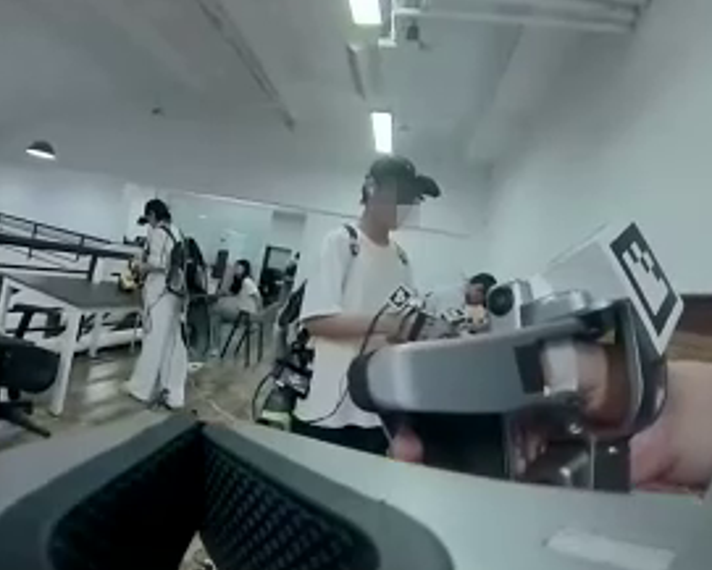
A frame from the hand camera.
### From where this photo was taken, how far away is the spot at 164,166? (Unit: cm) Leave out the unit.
544.3

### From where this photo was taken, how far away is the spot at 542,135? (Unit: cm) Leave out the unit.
383.7

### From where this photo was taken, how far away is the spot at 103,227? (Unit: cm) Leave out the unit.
522.6

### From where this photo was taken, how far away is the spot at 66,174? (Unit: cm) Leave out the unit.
496.3

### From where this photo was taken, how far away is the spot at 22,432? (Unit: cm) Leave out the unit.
165.3

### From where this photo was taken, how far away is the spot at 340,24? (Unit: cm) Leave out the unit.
327.3

